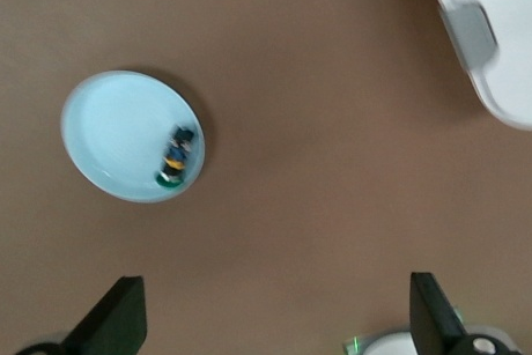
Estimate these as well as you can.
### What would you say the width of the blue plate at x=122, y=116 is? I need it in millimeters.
191 millimeters

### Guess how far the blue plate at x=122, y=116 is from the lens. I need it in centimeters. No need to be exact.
60 centimeters

